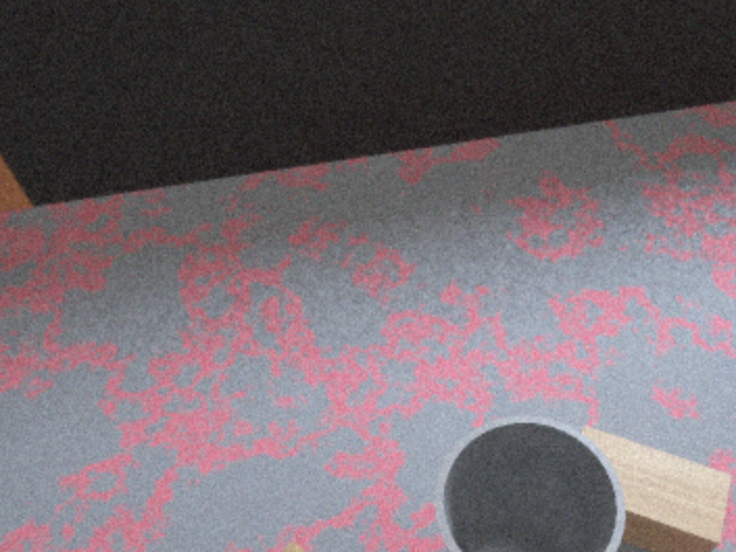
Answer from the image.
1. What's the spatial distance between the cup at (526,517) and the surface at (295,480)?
113 millimeters
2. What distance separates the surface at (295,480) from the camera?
335 millimeters
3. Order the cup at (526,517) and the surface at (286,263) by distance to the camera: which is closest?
the cup at (526,517)
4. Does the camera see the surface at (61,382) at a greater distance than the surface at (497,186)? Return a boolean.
false
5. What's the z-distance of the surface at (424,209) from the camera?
449 millimeters
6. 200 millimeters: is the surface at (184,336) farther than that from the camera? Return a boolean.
true
